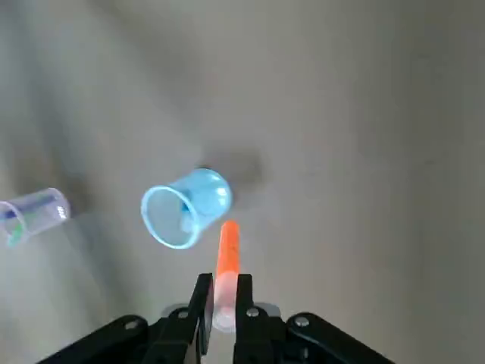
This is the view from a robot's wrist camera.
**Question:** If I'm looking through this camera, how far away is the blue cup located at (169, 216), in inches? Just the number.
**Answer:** 16.8

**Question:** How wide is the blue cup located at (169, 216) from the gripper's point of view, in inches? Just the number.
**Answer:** 3.0

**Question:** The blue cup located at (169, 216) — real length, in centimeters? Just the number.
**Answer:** 13.0

